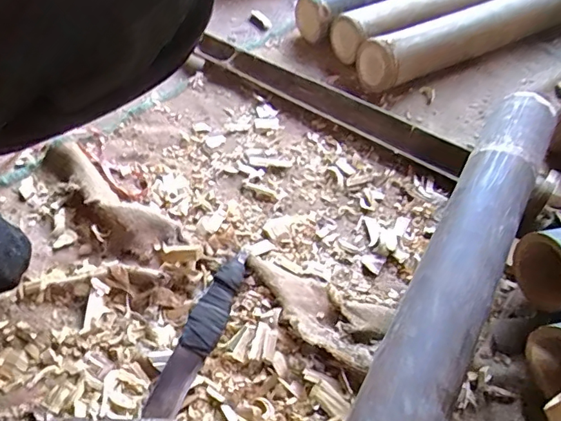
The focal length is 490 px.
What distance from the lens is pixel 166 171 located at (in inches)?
24.00

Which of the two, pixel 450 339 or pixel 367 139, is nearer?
pixel 450 339

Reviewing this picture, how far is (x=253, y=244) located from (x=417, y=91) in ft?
1.16

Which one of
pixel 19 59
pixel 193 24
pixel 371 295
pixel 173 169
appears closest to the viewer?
pixel 19 59

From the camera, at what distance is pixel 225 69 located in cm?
72.4

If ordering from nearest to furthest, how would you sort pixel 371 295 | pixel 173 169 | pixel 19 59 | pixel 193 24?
1. pixel 19 59
2. pixel 193 24
3. pixel 371 295
4. pixel 173 169

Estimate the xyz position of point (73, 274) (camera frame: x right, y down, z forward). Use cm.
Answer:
(-22.0, 6.9, 50.7)

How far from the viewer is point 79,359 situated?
18.04 inches

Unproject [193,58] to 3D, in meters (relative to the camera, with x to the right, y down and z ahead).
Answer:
(-0.131, -0.227, 0.739)

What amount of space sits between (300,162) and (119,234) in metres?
0.24

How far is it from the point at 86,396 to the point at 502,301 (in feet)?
1.42

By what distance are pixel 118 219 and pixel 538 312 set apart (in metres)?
0.46

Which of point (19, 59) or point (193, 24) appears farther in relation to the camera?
point (193, 24)

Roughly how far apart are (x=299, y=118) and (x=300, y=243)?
20.6cm

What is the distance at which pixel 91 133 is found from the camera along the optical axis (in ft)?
2.10

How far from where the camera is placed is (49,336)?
0.47 m

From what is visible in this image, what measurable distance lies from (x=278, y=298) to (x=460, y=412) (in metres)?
0.20

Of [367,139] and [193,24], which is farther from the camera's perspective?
[367,139]

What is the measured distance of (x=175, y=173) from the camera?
609mm

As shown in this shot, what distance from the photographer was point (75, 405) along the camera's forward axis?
16.73 inches

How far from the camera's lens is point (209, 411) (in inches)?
17.12

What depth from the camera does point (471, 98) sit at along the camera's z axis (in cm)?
72.1

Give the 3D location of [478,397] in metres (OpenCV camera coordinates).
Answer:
(0.185, 0.176, 0.459)
